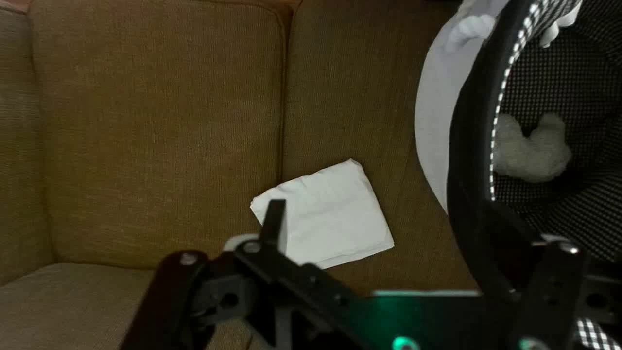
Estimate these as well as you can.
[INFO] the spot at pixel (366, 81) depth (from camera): 25.6 in
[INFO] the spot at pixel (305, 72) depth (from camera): 26.5 in
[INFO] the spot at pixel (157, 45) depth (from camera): 27.8 in
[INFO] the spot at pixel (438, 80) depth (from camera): 22.6 in
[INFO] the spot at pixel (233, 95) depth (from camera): 27.6 in
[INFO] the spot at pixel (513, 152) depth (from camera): 19.0 in
